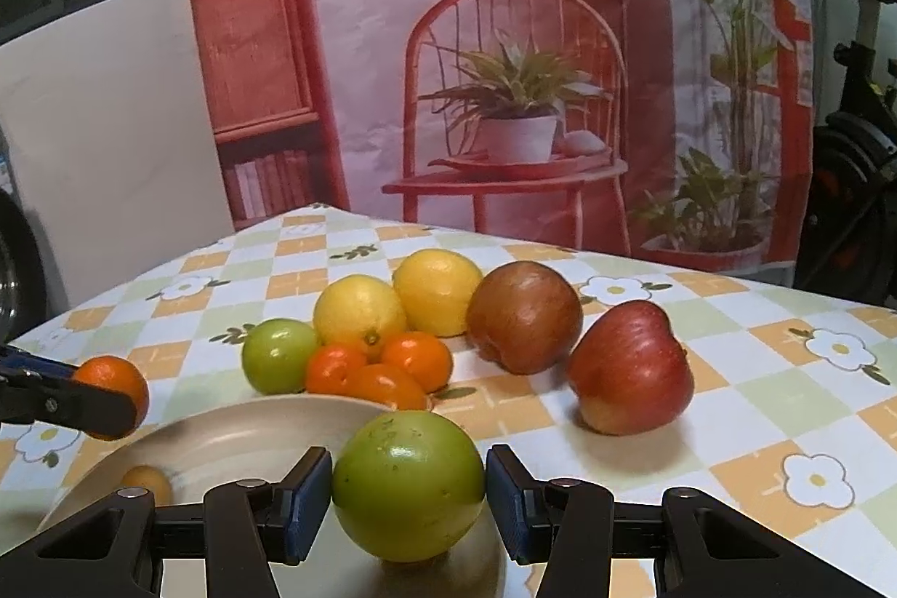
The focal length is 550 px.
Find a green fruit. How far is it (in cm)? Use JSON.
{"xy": [407, 477], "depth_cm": 13.0}
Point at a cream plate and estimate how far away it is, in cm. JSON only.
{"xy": [258, 438], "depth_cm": 26.2}
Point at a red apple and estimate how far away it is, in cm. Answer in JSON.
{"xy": [629, 372], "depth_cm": 22.3}
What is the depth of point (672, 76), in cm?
86.8
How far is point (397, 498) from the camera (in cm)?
12.9
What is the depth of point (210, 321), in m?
0.430
